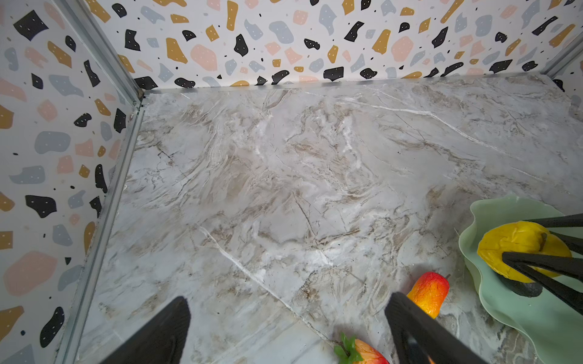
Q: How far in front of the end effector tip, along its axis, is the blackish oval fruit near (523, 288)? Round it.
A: 0.14 m
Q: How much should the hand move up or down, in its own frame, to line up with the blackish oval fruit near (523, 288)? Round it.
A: down by 0.16 m
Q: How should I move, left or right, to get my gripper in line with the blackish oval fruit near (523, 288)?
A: right
